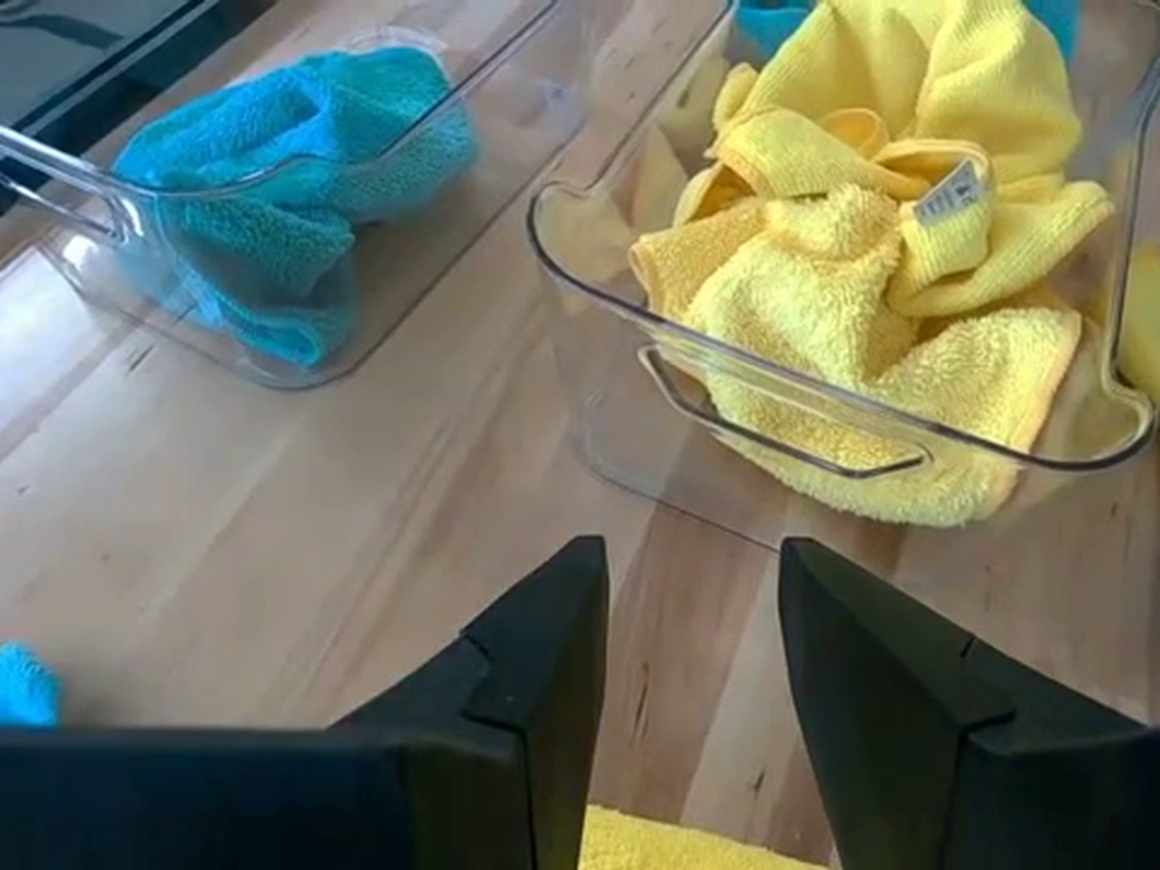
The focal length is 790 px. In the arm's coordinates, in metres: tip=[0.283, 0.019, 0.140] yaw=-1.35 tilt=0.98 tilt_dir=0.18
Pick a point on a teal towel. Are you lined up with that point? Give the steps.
Teal towel: at (296, 129)
Going straight down, the gripper lands at: (640, 802)
Error right in the image ≈ -0.126 m
Error up in the image ≈ 0.207 m
Image right, in the arm's axes = (cos(yaw), sin(yaw)) = (cos(-1.35), sin(-1.35)) = (0.219, -0.976)
Image up, in the arm's axes = (-sin(yaw), cos(yaw)) = (0.976, 0.219)
Move = error right · image right + error up · image up = -0.126 · (0.219, -0.976) + 0.207 · (0.976, 0.219) = (0.174, 0.168) m
Target = tip + move = (0.283, 0.019) + (0.174, 0.168) = (0.457, 0.187) m
Length of the move = √(0.174² + 0.168²) = 0.242 m
Lined up (within 0.02 m)? 0.242 ≥ 0.02, so no
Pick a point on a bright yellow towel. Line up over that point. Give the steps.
Bright yellow towel: at (629, 834)
Going straight down, the gripper lands at: (640, 802)
Error right in the image ≈ -0.004 m
Error up in the image ≈ -0.015 m
Image right, in the arm's axes = (cos(yaw), sin(yaw)) = (cos(-1.35), sin(-1.35)) = (0.219, -0.976)
Image up, in the arm's axes = (-sin(yaw), cos(yaw)) = (0.976, 0.219)
Move = error right · image right + error up · image up = -0.004 · (0.219, -0.976) + (-0.015) · (0.976, 0.219) = (-0.016, 0.001) m
Target = tip + move = (0.283, 0.019) + (-0.016, 0.001) = (0.267, 0.020) m
Length of the move = √((-0.016)² + 0.001²) = 0.016 m
Lined up before the move (within 0.02 m)? 0.016 < 0.02, so yes
